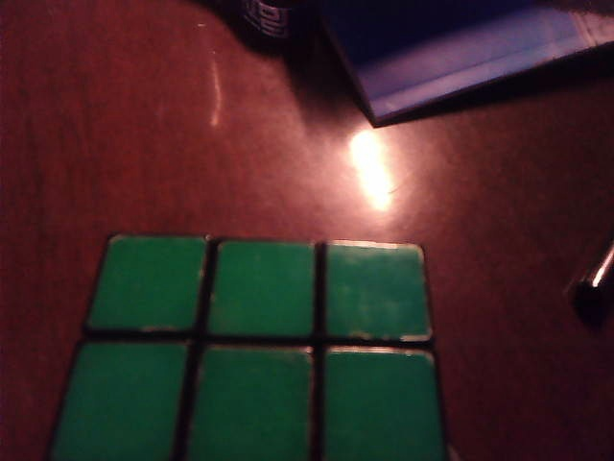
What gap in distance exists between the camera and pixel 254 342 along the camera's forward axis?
70mm

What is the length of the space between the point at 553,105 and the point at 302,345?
168 millimetres

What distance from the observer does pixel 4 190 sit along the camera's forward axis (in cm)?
15.6

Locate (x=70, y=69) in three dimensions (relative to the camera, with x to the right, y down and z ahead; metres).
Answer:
(-0.103, -0.068, 0.186)

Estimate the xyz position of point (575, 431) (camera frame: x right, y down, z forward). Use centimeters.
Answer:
(7.3, 5.6, 12.1)

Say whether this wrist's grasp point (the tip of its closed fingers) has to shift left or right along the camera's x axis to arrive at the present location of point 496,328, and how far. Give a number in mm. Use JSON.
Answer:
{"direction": "right", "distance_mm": 66}

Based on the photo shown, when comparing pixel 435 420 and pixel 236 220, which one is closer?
pixel 435 420

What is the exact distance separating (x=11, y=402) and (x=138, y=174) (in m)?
0.082

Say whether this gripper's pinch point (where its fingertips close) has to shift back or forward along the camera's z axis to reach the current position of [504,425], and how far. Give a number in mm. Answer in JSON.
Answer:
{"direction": "forward", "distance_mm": 26}

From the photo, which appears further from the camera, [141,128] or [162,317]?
[141,128]

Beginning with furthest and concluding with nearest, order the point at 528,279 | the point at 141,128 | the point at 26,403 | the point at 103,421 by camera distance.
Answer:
the point at 141,128, the point at 528,279, the point at 26,403, the point at 103,421

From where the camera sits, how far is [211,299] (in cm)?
7.3

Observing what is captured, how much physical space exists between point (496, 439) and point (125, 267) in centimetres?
10.7

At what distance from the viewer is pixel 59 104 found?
6.95 inches

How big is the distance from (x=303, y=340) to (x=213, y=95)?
0.139 m

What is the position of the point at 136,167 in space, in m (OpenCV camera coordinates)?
(-0.065, -0.023, 0.162)

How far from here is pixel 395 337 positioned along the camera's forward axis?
0.231 ft

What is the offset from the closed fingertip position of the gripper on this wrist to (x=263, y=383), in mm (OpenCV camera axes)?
(1, -14, -29)

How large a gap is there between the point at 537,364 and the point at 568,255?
0.134 feet

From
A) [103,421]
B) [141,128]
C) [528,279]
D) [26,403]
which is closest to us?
[103,421]

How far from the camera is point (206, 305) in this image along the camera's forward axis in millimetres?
73

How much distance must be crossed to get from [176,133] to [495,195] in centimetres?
12.3

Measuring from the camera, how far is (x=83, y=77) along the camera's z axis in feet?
0.604

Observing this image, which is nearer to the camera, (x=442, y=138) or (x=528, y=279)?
(x=528, y=279)

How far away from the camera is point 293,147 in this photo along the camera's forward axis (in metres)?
0.169

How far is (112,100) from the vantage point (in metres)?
0.179

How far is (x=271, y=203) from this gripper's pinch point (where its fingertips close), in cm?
7.6
